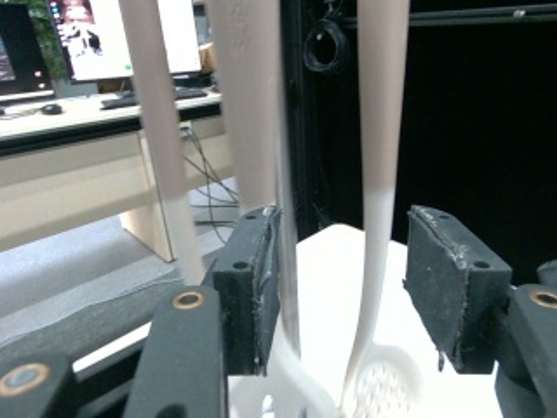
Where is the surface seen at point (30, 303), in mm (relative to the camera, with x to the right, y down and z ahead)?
(-1096, 422, 1777)

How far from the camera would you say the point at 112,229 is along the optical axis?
7.968ft

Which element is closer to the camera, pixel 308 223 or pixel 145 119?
pixel 145 119

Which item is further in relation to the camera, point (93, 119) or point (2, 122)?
point (2, 122)

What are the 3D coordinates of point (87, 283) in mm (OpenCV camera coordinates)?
(-907, 355, 1895)

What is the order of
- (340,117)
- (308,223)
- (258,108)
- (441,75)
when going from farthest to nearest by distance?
1. (308,223)
2. (340,117)
3. (441,75)
4. (258,108)

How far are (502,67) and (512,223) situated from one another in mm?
440

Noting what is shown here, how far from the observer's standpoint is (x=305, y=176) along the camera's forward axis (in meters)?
1.623

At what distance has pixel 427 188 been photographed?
1225 mm

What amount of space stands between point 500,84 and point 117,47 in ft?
5.420

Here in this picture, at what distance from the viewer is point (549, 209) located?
942 millimetres

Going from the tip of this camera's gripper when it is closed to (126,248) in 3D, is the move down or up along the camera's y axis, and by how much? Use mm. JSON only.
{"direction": "down", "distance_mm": 210}

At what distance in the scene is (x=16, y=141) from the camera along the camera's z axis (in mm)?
972

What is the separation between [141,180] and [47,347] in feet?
2.456

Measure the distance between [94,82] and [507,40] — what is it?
1.708m

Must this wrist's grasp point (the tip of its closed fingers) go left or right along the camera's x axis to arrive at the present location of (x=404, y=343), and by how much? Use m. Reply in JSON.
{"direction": "right", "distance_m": 0.132}

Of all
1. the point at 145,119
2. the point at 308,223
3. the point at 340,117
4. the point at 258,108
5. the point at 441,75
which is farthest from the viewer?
the point at 308,223

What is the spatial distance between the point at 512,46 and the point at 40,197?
167.3cm

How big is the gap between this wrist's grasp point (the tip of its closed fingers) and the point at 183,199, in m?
0.099

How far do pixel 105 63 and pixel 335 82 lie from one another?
111.4 cm

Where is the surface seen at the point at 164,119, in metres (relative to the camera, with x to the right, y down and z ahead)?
(-0.049, -0.039, 0.168)

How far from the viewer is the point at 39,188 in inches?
59.59

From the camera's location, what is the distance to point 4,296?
6.038 ft

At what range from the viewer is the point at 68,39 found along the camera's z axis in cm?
171.4

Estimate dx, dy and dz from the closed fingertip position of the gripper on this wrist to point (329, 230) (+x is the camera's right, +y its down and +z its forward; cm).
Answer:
(8.5, 3.6, 64.4)

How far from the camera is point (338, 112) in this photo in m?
1.429
